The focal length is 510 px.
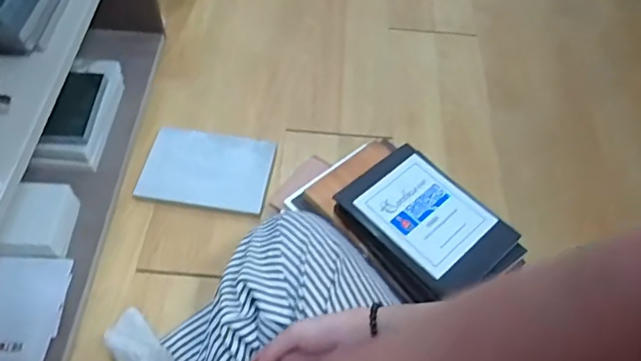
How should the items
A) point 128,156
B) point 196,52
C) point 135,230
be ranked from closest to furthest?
point 135,230, point 128,156, point 196,52

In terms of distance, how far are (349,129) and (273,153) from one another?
0.160m

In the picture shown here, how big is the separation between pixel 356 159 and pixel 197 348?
352 millimetres

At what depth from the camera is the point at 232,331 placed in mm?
582

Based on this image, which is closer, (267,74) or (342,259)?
(342,259)

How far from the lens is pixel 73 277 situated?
0.721m

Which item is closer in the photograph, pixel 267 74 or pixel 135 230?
pixel 135 230

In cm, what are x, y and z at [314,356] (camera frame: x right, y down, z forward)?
(-0.6, 18.6, 53.9)

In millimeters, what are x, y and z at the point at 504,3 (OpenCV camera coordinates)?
(431, -414, 1195)

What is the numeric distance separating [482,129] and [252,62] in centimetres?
47.5

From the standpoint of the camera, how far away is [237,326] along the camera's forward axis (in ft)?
1.905

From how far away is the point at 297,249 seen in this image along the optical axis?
0.629 meters

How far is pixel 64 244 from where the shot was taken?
0.733m

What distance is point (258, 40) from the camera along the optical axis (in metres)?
1.050

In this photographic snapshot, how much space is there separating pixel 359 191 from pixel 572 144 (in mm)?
523

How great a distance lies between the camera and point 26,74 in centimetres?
62.2

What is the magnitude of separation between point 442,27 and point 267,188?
1.961ft

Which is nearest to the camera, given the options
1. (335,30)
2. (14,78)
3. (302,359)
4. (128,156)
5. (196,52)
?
(302,359)

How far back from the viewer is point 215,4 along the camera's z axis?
1.088 meters

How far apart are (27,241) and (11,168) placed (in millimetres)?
139

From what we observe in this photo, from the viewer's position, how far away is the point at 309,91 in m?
1.003

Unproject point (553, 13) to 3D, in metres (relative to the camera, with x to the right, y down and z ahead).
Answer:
(0.543, -0.388, 1.186)
